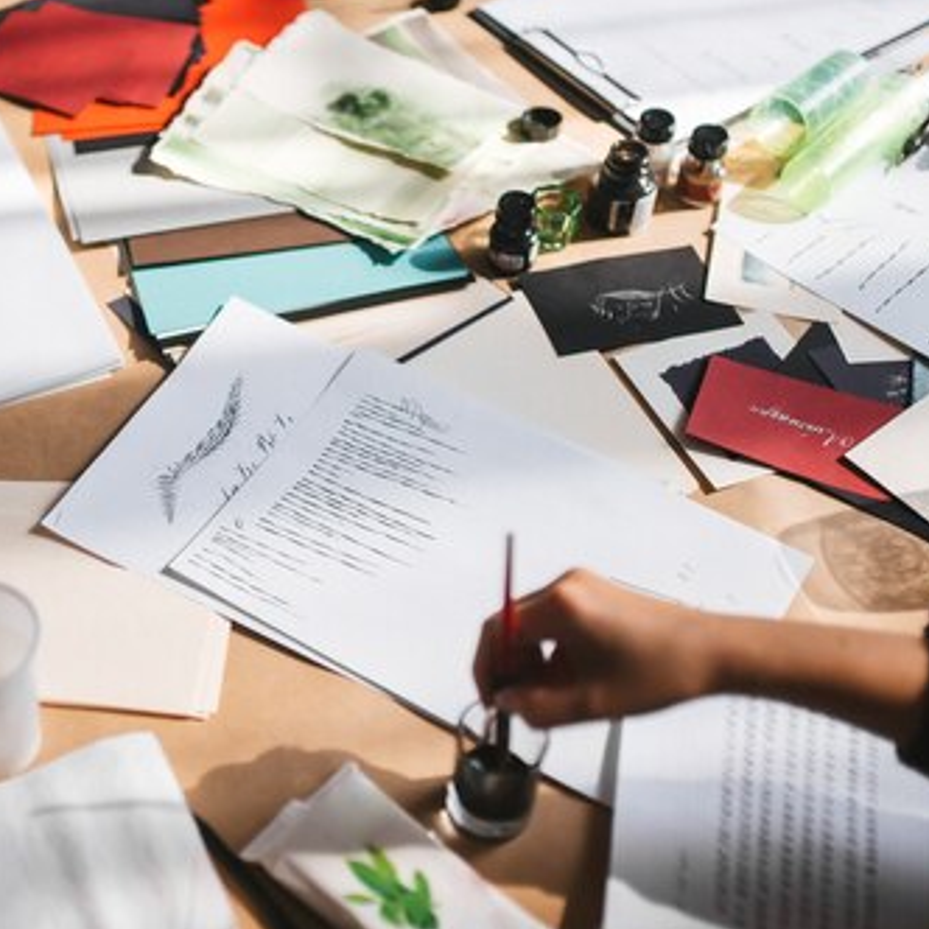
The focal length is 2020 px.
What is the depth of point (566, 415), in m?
1.136
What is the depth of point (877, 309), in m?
1.199
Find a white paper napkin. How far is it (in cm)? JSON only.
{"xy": [79, 877], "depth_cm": 92.0}
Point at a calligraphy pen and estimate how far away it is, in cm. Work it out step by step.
Pixel: (505, 644)
Edge pixels: (499, 748), (513, 535)
Size in pixels = √((513 − 499)² + (748 − 535)²) = 213 px
True size ≈ 10.0 cm
Distance = focal length × true size / size in pixels = 2020 × 10.0 / 213 = 94.8 cm
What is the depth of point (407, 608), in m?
1.036
